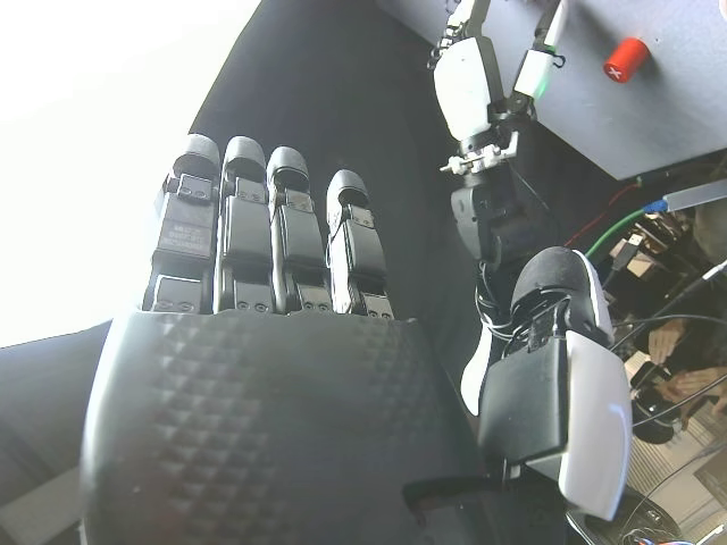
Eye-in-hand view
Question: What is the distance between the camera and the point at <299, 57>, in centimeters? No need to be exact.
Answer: 55 cm

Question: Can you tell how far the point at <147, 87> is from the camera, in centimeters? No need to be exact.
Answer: 40 cm

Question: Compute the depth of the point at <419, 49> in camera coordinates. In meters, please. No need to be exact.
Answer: 0.63 m

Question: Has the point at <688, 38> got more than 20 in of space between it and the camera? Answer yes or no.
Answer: no

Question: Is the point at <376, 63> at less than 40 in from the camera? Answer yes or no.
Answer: yes

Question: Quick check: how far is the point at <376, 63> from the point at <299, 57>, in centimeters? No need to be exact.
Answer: 14 cm

